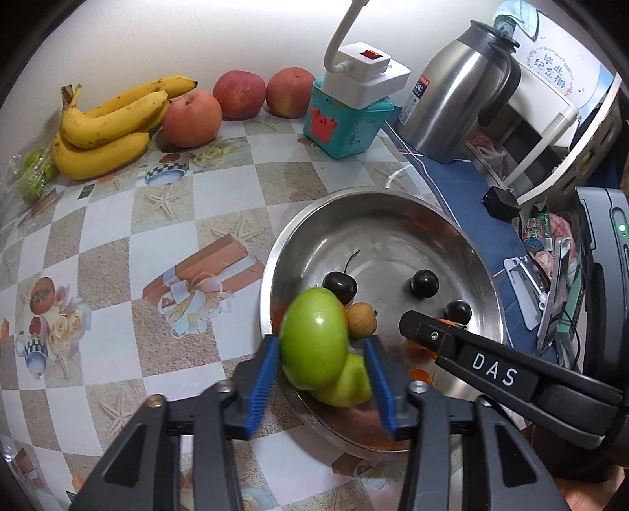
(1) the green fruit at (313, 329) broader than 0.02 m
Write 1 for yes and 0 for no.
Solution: 1
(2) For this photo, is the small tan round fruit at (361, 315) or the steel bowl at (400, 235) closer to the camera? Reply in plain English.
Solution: Of the small tan round fruit at (361, 315) and the steel bowl at (400, 235), the camera is closer to the small tan round fruit.
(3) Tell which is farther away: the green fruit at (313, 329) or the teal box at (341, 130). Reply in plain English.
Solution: When the green fruit at (313, 329) and the teal box at (341, 130) are compared by camera distance, the farther is the teal box.
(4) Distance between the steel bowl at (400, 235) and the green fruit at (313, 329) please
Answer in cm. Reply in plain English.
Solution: The steel bowl at (400, 235) and the green fruit at (313, 329) are 16.6 cm apart.
